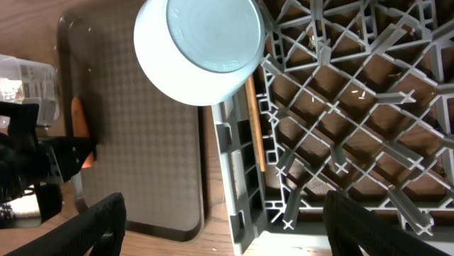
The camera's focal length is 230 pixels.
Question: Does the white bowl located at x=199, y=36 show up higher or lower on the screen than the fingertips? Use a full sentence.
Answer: In the image, the white bowl located at x=199, y=36 appears higher than the fingertips.

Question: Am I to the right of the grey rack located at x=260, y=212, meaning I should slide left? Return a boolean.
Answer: False

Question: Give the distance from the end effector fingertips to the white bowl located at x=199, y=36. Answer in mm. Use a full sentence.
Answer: The distance separating the white bowl located at x=199, y=36 from the fingertips is 134 mm.

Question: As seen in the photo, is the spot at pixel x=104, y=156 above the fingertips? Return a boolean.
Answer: True.

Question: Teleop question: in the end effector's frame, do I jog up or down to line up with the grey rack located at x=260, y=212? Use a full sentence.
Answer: For pointing at the grey rack located at x=260, y=212, the required vertical shift in the tool frame is down.

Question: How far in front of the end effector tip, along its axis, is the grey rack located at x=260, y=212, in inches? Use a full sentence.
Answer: The remaining forward travel before the fingers are even with the grey rack located at x=260, y=212 is 6.2 in.

